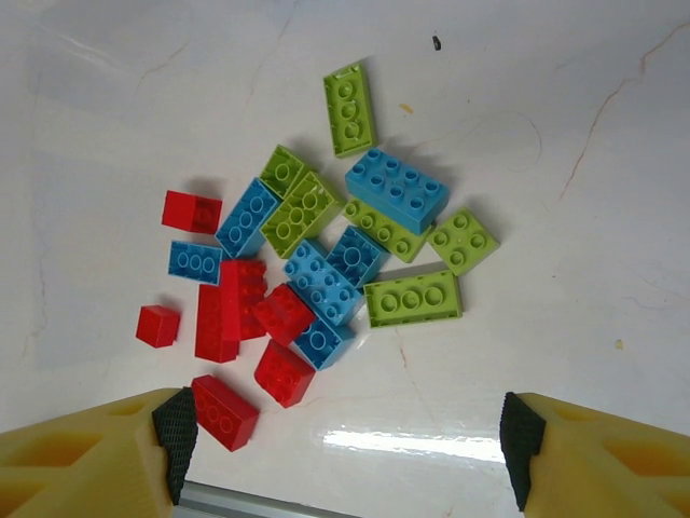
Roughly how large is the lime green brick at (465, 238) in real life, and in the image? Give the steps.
Real size ~ 3.1 cm
Edge pixels: (442, 258), (482, 225)
Size in the image = sqrt((482 - 442)**2 + (258 - 225)**2) = 52 px
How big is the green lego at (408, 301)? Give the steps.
Real size ~ 6.4 cm
Edge pixels: (368, 308), (458, 293)
Size in the image = sqrt((458 - 368)**2 + (308 - 293)**2) = 91 px
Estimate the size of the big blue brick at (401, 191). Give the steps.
Real size ~ 6.4 cm
Edge pixels: (357, 164), (437, 214)
Size in the image = sqrt((437 - 357)**2 + (214 - 164)**2) = 94 px
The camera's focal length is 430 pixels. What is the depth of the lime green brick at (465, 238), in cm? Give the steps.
Distance = focal length * real size / size in the image = 430 * 3.1 / 52 = 25.6 cm
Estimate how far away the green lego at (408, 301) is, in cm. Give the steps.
Distance = focal length * real size / size in the image = 430 * 6.4 / 91 = 30.2 cm
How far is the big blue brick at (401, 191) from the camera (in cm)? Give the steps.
Distance = focal length * real size / size in the image = 430 * 6.4 / 94 = 29.3 cm
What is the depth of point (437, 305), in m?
0.28
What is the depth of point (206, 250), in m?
0.37
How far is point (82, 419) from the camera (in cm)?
7.4
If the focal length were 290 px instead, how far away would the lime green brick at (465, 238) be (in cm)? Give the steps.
Distance = focal length * real size / size in the image = 290 * 3.1 / 52 = 17.3 cm
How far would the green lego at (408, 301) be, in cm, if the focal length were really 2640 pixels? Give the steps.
Distance = focal length * real size / size in the image = 2640 * 6.4 / 91 = 185.7 cm
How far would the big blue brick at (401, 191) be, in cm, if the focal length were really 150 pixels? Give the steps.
Distance = focal length * real size / size in the image = 150 * 6.4 / 94 = 10.2 cm
